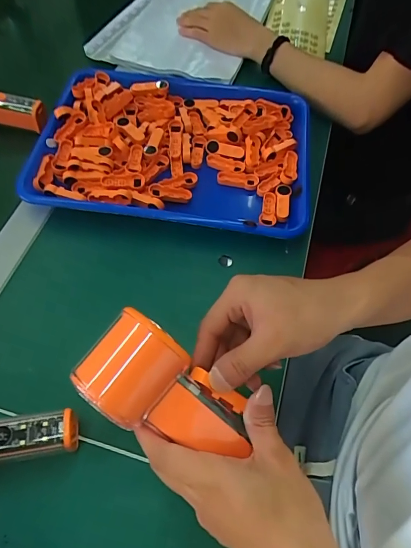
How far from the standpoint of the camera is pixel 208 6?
1.828 ft

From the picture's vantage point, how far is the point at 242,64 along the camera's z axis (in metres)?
0.584

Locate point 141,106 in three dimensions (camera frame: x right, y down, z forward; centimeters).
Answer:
(-8.5, -22.1, 50.7)

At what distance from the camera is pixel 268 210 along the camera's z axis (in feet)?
1.489

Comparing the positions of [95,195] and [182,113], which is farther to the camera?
[182,113]

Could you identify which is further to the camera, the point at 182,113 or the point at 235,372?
the point at 182,113

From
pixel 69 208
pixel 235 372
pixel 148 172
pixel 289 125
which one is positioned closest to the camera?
pixel 235 372

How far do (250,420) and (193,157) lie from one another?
0.341m

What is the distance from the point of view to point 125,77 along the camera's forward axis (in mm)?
518

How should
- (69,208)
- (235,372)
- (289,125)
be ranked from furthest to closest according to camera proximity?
(289,125)
(69,208)
(235,372)

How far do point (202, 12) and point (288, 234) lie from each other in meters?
0.382

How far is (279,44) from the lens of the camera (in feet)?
1.773

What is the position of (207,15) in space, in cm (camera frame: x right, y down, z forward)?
(0.3, -37.5, 56.0)

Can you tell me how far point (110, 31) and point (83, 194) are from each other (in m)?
0.330

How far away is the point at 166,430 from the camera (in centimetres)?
24.7

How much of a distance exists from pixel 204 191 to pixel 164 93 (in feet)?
0.516

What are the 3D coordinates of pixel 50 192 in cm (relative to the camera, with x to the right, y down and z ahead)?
(-17.4, -9.1, 43.2)

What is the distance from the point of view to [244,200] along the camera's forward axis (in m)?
0.462

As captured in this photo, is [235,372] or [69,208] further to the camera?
[69,208]

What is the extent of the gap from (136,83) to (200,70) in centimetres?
10.6

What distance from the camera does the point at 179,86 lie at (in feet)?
1.700

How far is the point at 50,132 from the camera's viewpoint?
1.529 ft

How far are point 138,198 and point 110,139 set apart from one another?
92 millimetres
